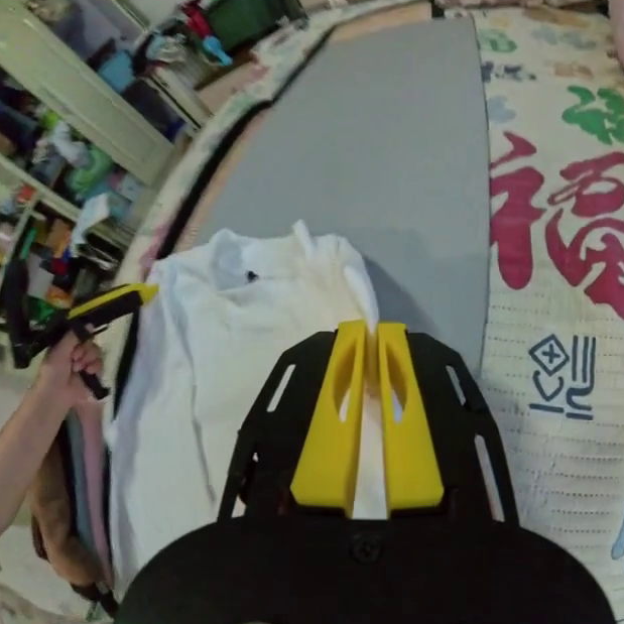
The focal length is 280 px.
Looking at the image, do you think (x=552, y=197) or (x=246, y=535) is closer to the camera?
(x=246, y=535)

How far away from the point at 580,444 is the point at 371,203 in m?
0.32

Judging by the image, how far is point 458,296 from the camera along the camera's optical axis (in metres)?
0.22

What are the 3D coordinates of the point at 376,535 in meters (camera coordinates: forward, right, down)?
(0.043, 0.010, 0.043)

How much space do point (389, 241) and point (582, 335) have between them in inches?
7.92

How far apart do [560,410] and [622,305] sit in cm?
10.7

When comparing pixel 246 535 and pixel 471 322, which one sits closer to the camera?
pixel 246 535

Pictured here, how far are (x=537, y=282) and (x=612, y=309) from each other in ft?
0.23

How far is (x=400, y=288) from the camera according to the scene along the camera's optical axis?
25.2cm

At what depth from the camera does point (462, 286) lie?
221mm

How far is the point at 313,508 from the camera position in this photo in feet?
0.19

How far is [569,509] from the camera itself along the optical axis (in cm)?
11.5

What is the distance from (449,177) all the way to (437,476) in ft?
1.02

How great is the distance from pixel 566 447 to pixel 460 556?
0.19 meters

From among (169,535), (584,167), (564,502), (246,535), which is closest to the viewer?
(246,535)

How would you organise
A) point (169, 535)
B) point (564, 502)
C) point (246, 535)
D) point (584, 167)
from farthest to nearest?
point (169, 535) > point (584, 167) > point (564, 502) > point (246, 535)

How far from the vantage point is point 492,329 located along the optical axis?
198mm

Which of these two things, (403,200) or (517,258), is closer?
(517,258)

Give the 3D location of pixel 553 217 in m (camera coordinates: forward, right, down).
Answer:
(0.196, 0.222, -0.096)

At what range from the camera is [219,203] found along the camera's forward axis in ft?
1.67

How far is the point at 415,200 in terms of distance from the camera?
0.28m

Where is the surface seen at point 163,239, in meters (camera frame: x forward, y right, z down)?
(0.559, -0.313, -0.151)

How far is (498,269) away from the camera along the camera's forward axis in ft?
0.69
